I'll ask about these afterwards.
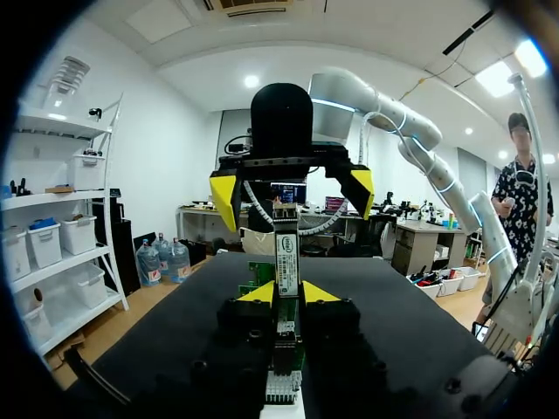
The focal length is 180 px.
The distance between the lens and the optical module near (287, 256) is 112 millimetres.
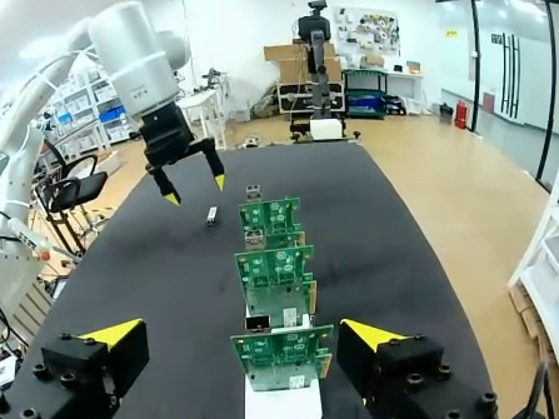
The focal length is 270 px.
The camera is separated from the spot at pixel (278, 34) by 3081 millimetres.
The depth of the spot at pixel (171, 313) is 329 millimetres.
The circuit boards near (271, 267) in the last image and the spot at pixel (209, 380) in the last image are 161 millimetres apart.
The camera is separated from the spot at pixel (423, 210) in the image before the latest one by 2437 millimetres.
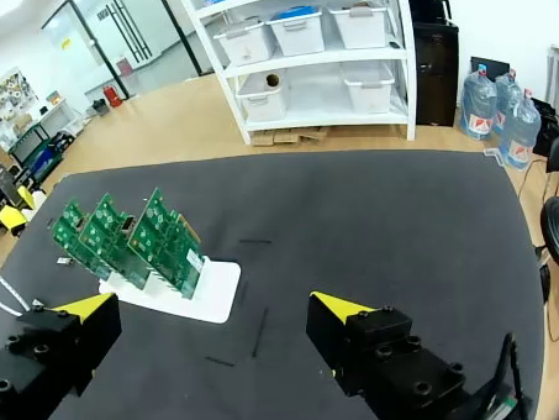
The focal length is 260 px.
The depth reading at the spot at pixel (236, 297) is 291 millimetres.
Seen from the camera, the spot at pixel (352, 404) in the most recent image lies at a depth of 188 millimetres.
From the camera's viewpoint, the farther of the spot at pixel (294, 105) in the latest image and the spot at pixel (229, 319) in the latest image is the spot at pixel (294, 105) in the latest image.
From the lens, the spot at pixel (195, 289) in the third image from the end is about 401 millimetres away.
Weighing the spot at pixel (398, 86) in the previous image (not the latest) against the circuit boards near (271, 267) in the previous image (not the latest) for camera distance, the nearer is the circuit boards near (271, 267) in the previous image (not the latest).
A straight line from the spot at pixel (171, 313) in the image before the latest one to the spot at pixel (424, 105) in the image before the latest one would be 4913 millimetres long.
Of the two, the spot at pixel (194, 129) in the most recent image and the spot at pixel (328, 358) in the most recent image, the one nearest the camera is the spot at pixel (328, 358) in the most recent image.
